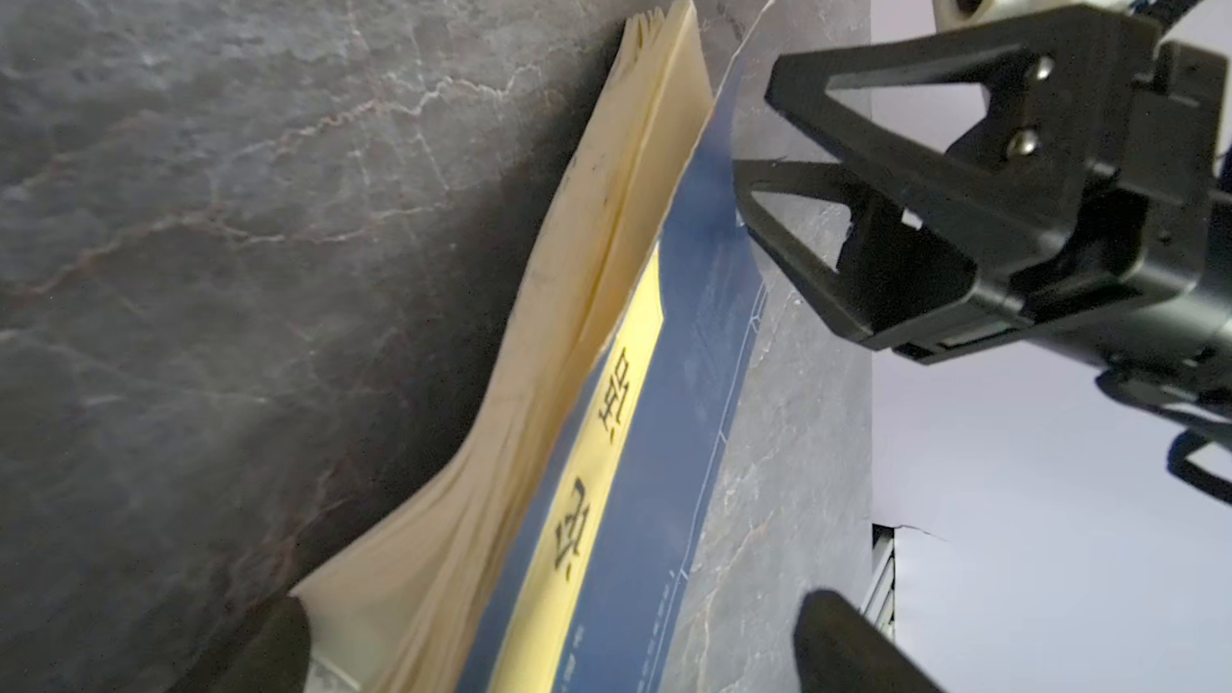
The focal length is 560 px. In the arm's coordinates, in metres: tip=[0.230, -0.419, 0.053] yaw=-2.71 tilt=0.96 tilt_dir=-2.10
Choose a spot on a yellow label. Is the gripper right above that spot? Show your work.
Yellow label: pixel (571, 512)
Where the gripper would land: (510, 620)
Error right in the picture ≈ 0.018 m
Error up in the picture ≈ 0.014 m
Picture right, in the arm's axes = (cos(yaw), sin(yaw)) = (cos(-2.71), sin(-2.71)) = (-0.908, -0.418)
Picture up, in the arm's axes = (-sin(yaw), cos(yaw)) = (0.418, -0.908)
Move = error right * picture right + error up * picture up = 0.018 * (-0.908, -0.418) + 0.014 * (0.418, -0.908) = (-0.010, -0.020) m
Target = tip + move = (0.230, -0.419) + (-0.010, -0.020) = (0.220, -0.439) m
Distance to move = sqrt((-0.010)^2 + (-0.020)^2) = 0.022 m
Lined up (within 0.02 m)? 0.022 >= 0.02, so no
